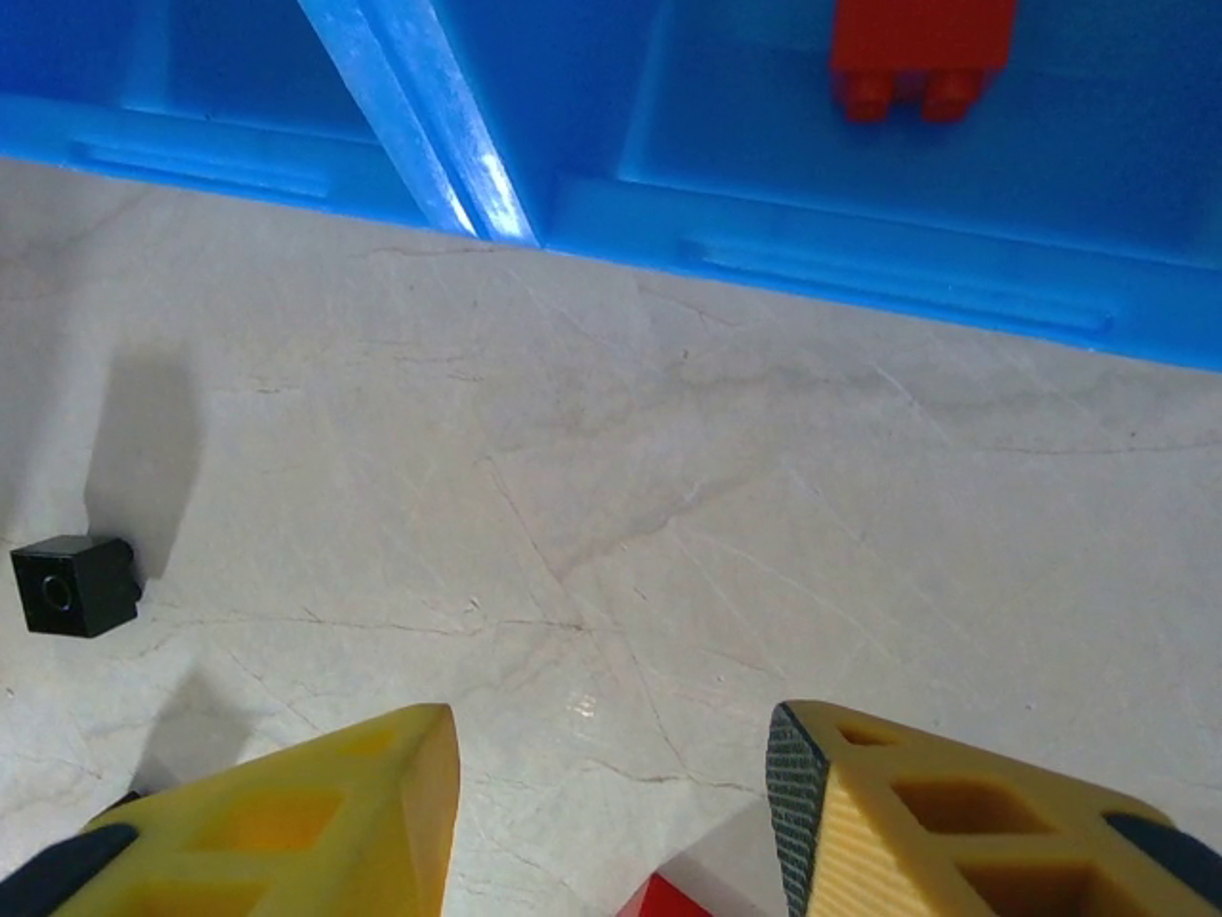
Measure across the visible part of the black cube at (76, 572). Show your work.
Real span ≈ 3.8 cm
Edges: (68, 535), (91, 636)
Span in the image = √((91 - 68)² + (636 - 535)²) = 104 px
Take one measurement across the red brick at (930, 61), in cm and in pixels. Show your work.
Real span ≈ 3.2 cm
Edges: (831, 61), (1007, 61)
Span in the image = 1007 - 831 = 176 px
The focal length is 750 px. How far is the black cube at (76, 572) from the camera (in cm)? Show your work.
Distance = focal length · real span / span in the image = 750 · 3.8 / 104 = 27.4 cm
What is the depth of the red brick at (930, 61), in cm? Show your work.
Distance = focal length · real span / span in the image = 750 · 3.2 / 176 = 13.6 cm
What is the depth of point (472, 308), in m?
0.216
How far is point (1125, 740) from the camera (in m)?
0.188
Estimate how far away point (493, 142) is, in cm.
12.2
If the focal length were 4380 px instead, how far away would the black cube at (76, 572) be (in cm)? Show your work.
Distance = focal length · real span / span in the image = 4380 · 3.8 / 104 = 160.0 cm
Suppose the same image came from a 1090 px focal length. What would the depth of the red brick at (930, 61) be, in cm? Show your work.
Distance = focal length · real span / span in the image = 1090 · 3.2 / 176 = 19.8 cm
